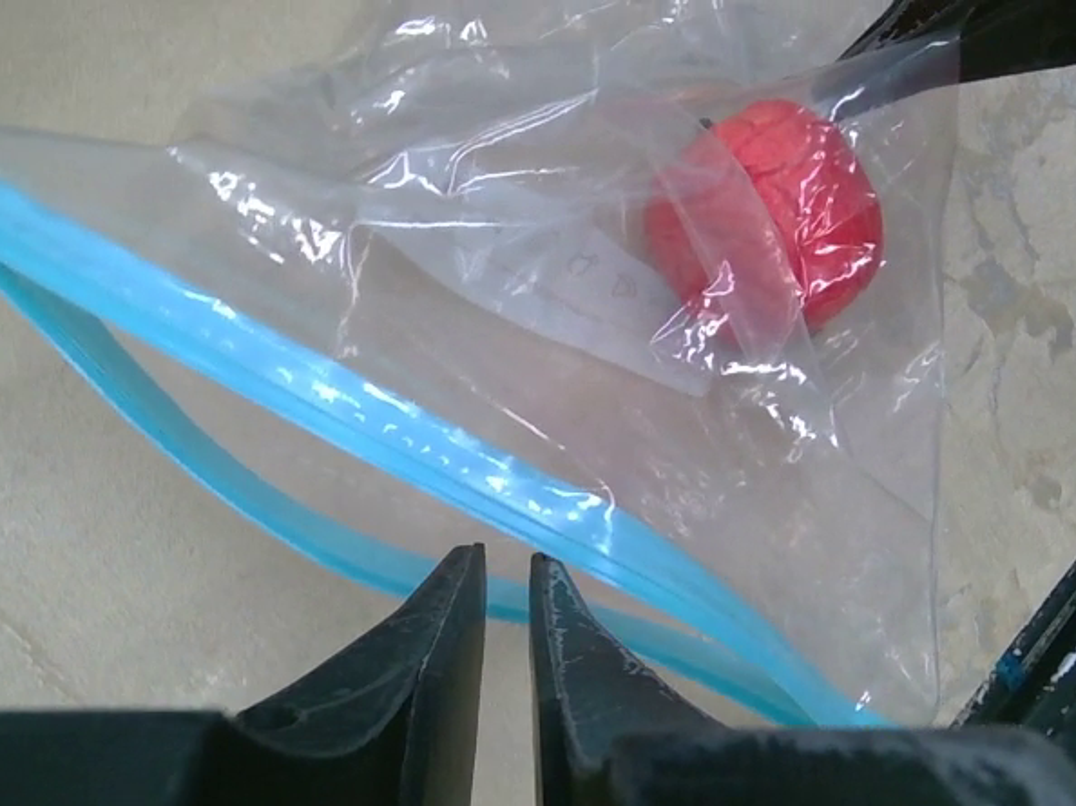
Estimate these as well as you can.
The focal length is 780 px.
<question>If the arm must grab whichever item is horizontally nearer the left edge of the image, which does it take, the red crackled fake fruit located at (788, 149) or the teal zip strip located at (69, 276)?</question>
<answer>The teal zip strip.</answer>
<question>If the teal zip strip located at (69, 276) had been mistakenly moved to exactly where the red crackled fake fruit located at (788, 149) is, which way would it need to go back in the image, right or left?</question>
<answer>Left.</answer>
